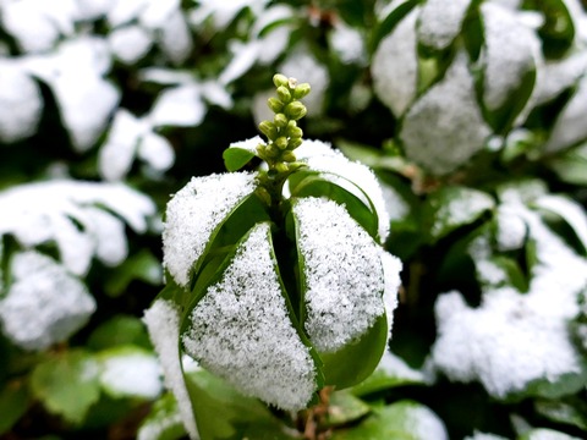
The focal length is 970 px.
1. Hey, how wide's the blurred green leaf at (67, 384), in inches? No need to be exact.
1 inch.
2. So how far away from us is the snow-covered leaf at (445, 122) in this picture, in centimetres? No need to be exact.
34 centimetres.
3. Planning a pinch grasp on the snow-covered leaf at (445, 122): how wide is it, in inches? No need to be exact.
1 inch.
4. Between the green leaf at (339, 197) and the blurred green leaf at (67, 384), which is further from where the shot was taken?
The blurred green leaf.
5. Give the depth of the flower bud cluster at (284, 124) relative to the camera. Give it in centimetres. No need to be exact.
23 centimetres.
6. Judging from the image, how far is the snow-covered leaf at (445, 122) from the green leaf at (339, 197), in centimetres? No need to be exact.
11 centimetres.
